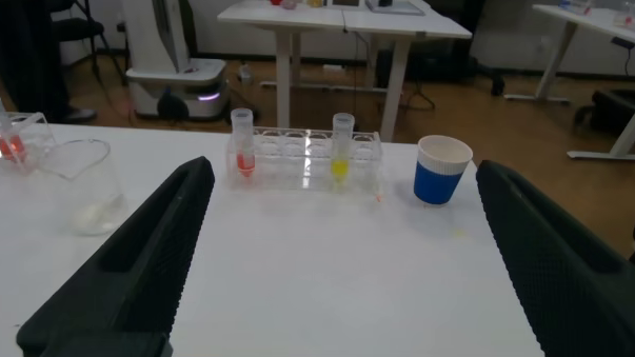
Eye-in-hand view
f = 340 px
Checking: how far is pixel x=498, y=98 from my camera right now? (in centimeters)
286.5
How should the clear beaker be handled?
Grip it gently around the sides and keep it upright so it doesn't tip or crack.
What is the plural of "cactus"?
Cacti or cactuses
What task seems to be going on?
A gripper seems to be set up to handle tubes of coloured liquid in a rack, perhaps to move or pour them.
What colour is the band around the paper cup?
Blue
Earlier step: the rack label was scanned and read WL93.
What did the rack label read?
WL93
